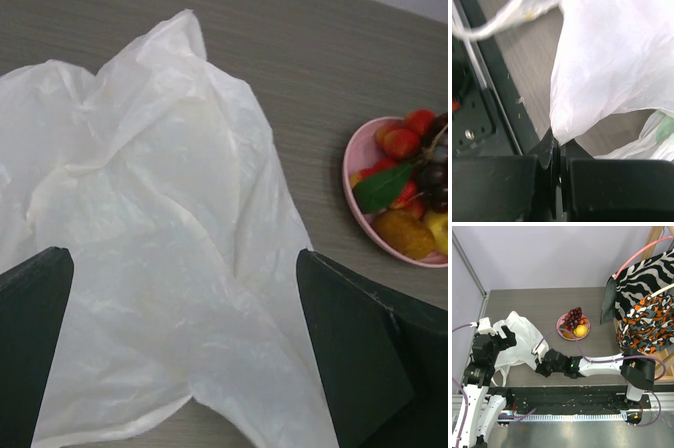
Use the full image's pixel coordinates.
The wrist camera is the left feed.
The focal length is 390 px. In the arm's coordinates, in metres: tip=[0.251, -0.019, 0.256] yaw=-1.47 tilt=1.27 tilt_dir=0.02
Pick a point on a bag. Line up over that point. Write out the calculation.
Bag: at (151, 189)
Where the gripper would land: (131, 319)
Error right in the image: about 0.008 m
Error up in the image: about 0.099 m
Image right, in the arm's axes = (cos(yaw), sin(yaw)) = (cos(-1.47), sin(-1.47)) = (0.101, -0.995)
Image up, in the arm's axes = (-sin(yaw), cos(yaw)) = (0.995, 0.101)
Move = error right * image right + error up * image up = 0.008 * (0.101, -0.995) + 0.099 * (0.995, 0.101) = (0.099, 0.002) m
Target = tip + move = (0.251, -0.019) + (0.099, 0.002) = (0.350, -0.017) m
Length of the move = sqrt(0.099^2 + 0.002^2) = 0.099 m
Already lined up (within 0.02 m)? 0.099 >= 0.02, so no
